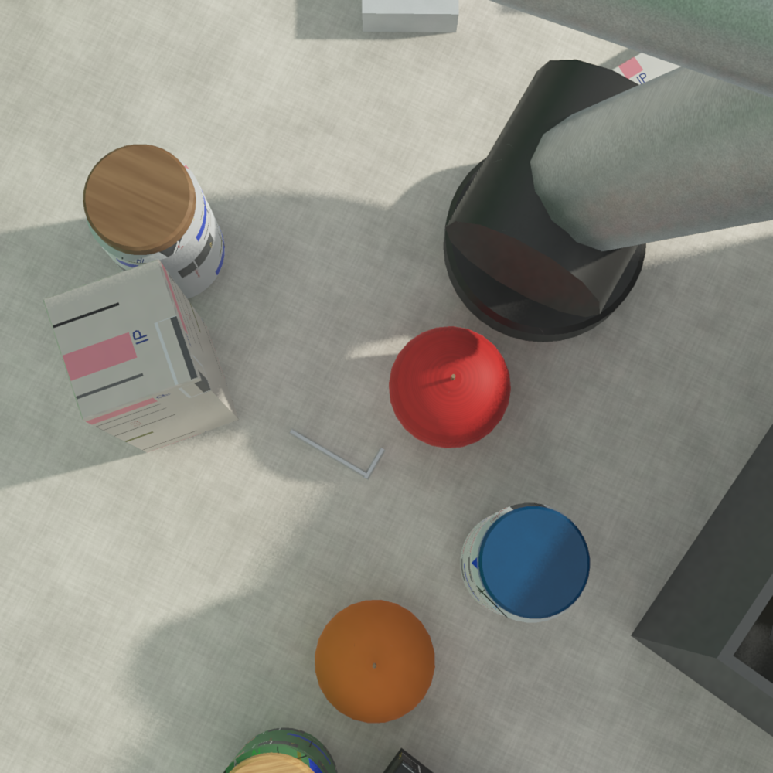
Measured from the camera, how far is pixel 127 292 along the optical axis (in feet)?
2.24

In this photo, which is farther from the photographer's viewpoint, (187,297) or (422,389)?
(187,297)

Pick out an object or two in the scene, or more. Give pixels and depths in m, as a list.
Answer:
- jar (526,563): 0.717 m

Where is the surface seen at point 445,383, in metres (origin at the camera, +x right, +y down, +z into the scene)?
(0.038, -0.002, 0.792)

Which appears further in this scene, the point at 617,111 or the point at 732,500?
the point at 732,500

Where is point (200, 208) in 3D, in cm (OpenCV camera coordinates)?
(-11.6, -11.1, 76.7)

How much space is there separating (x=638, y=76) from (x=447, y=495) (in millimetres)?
327

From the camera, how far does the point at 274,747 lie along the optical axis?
2.429ft

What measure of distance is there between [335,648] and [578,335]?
277mm

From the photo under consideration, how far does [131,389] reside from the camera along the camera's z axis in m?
0.68

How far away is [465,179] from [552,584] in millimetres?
298

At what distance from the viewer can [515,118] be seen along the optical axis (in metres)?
0.73

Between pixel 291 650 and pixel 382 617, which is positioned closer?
pixel 382 617

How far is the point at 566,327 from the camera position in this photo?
84.0 cm

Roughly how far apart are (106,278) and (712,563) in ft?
1.33

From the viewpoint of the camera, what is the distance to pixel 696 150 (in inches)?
21.10

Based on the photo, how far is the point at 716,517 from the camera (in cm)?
83.7

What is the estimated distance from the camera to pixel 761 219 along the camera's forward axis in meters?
0.55
